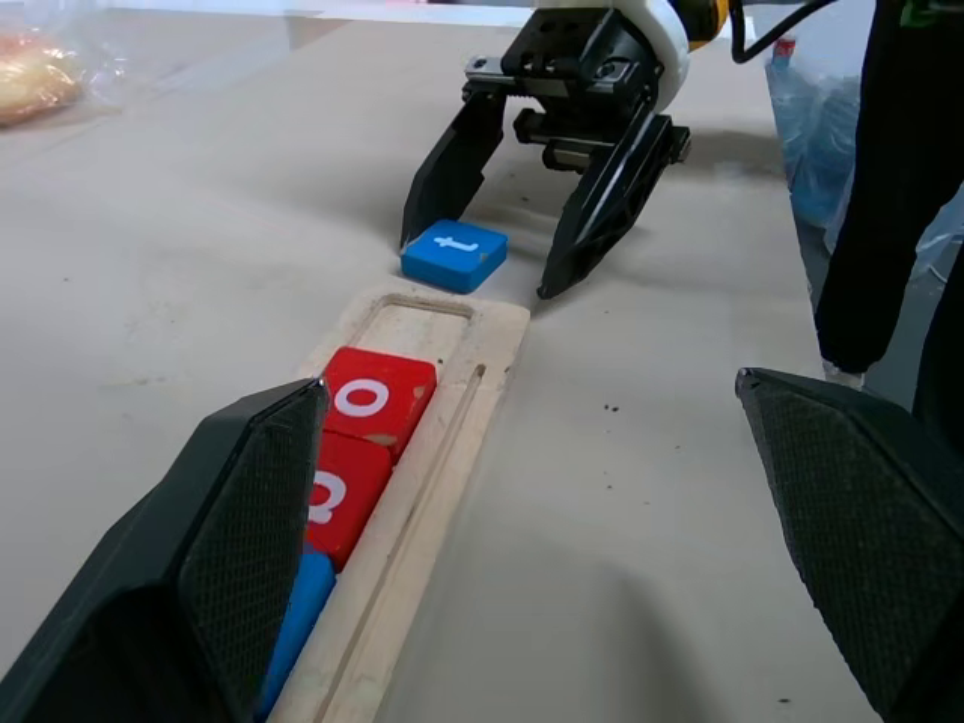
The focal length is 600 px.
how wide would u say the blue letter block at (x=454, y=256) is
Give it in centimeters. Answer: 3.3
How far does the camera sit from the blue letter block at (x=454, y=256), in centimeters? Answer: 21.6
